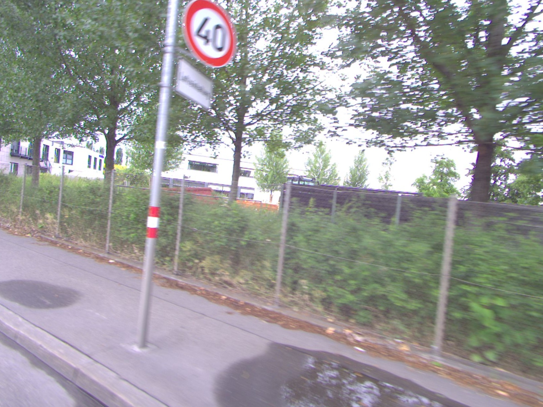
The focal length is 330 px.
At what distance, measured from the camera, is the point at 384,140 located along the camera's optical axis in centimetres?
513

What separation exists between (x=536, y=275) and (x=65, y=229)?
346 inches

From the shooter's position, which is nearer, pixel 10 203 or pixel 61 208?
pixel 61 208

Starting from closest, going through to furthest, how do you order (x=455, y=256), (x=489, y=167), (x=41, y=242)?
(x=455, y=256) → (x=489, y=167) → (x=41, y=242)

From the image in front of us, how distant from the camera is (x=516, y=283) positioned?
2.94m

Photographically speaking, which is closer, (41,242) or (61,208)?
(41,242)

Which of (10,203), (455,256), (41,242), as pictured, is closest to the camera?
(455,256)

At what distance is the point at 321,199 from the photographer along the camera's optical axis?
39.0 feet

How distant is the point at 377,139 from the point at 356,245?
1.73 m

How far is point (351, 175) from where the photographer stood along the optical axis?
1859 inches

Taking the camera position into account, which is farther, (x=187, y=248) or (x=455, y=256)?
(x=187, y=248)

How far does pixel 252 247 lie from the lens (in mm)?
5247

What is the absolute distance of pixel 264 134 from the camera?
837cm

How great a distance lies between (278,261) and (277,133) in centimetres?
444

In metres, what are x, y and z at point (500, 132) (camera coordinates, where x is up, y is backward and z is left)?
(0.68, -3.19, -2.27)

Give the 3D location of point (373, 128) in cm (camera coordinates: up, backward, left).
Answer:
(80, -363, -112)

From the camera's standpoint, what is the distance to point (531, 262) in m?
2.88

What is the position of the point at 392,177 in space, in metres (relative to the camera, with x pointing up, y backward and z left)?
(3.17, -41.67, -15.38)

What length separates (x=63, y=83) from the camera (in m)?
7.60

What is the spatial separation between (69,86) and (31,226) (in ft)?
11.3

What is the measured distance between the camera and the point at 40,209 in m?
8.73

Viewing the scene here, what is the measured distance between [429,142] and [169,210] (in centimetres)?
445

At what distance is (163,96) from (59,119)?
244 inches
